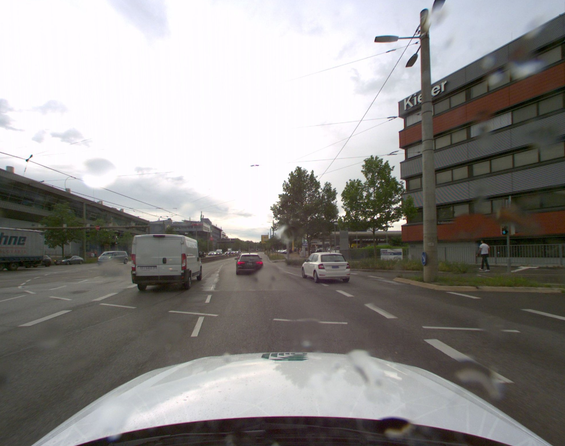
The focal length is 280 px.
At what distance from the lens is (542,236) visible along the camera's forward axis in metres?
24.2

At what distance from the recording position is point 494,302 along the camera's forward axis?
771cm

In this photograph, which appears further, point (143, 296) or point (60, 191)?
point (60, 191)

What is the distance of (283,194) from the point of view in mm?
31481

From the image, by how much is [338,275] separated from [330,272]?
395mm

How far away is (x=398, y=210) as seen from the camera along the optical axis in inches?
868

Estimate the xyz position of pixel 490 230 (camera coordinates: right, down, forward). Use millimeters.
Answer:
(20072, 758, 27205)

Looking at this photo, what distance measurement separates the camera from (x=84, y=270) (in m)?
27.8

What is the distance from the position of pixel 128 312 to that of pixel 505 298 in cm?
1075

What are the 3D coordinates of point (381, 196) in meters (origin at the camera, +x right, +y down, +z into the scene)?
(7.12, -1.83, 20.41)

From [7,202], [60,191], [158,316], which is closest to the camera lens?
[158,316]

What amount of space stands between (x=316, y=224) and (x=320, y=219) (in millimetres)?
2502

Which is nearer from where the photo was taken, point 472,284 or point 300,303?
point 300,303

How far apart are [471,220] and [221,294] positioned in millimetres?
28563

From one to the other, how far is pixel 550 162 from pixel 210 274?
28.9 metres

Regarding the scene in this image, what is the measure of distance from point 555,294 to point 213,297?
1127 cm

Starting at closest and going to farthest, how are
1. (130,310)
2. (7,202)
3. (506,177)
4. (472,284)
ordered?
(130,310), (472,284), (506,177), (7,202)

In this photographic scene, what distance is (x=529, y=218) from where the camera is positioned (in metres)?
24.8

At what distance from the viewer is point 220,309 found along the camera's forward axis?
24.1 feet

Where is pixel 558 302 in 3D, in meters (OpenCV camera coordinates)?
(7.48, 2.13, 7.51)

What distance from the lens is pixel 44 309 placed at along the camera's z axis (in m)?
7.66

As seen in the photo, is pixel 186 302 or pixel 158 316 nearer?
pixel 158 316

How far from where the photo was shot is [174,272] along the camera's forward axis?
10268mm
